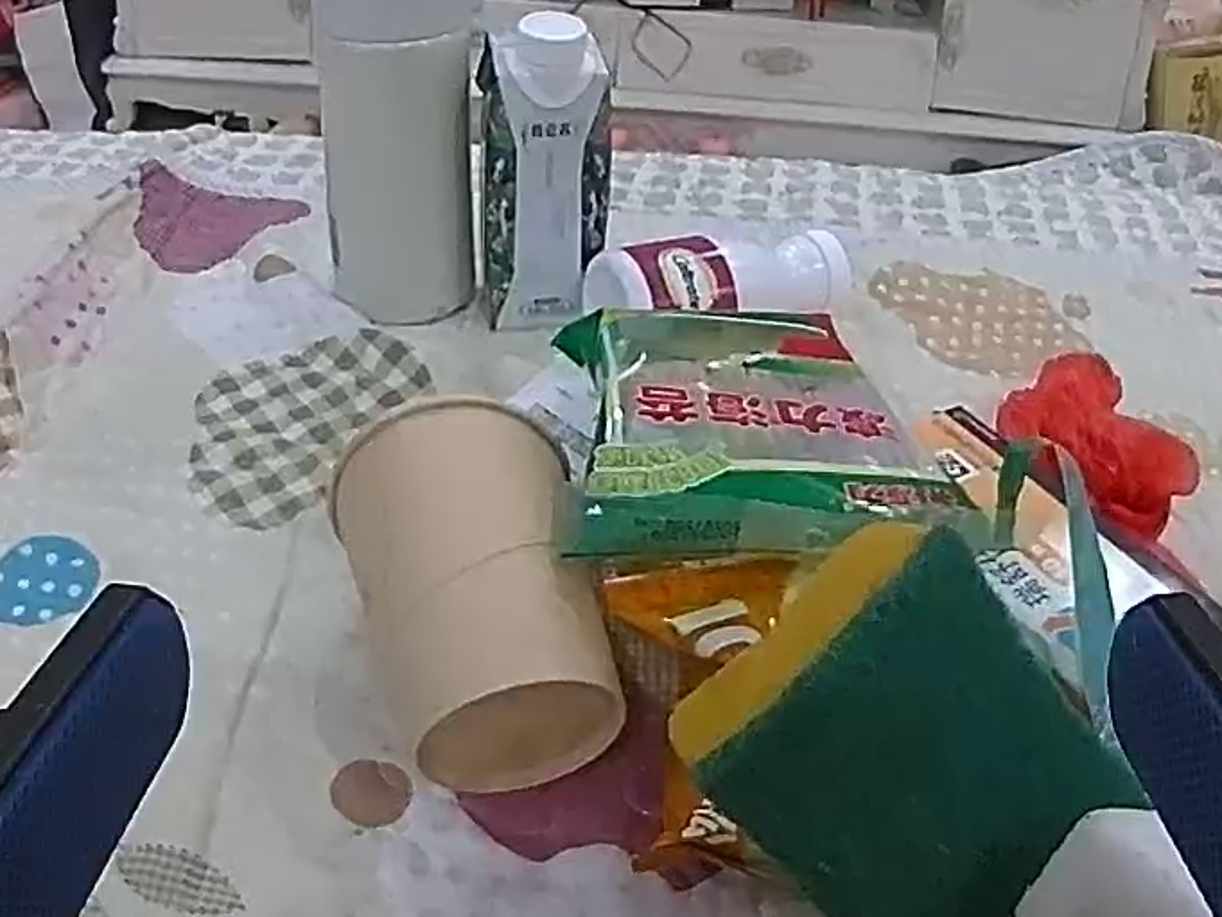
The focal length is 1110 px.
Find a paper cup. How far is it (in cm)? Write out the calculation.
Position in the image: (472, 598)
Endpoints: (362, 627), (580, 566)
Span in pixels = sqrt((580 - 362)**2 + (627 - 566)**2) = 226 px
Real span ~ 5.6 cm
Depth = focal length * real span / span in pixels = 1110 * 5.6 / 226 = 27.5 cm
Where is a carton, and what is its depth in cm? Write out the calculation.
Position in the image: (544, 182)
Endpoints: (544, 11), (544, 325)
Span in pixels = 325 - 11 = 314 px
Real span ~ 13.1 cm
Depth = focal length * real span / span in pixels = 1110 * 13.1 / 314 = 46.3 cm
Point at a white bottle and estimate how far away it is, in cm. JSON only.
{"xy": [720, 275], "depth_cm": 43.8}
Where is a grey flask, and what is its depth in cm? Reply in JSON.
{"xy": [397, 119], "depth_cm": 42.7}
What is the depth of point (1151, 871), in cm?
16.2
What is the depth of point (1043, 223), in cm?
60.3
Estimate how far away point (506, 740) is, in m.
0.250
